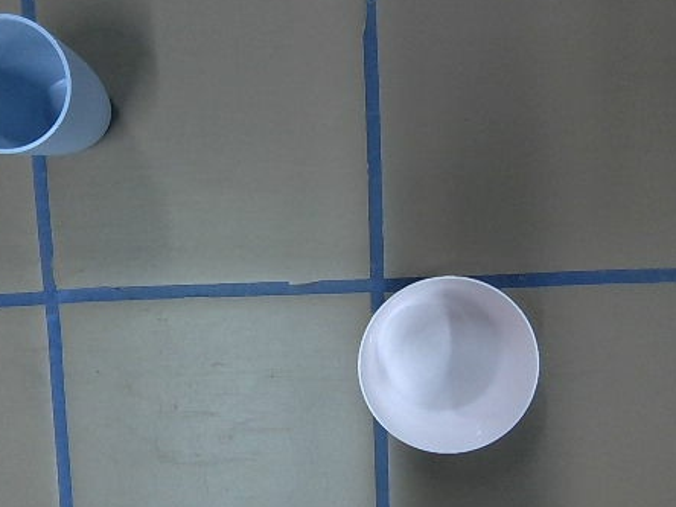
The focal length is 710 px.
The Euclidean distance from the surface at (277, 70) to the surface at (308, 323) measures 18 cm.
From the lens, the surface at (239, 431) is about 52 cm away.
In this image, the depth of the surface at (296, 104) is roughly 50 cm.
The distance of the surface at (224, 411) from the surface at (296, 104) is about 23 cm.
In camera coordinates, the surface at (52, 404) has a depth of 52 cm.
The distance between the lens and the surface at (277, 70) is 50 cm.
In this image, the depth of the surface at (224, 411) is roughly 52 cm.
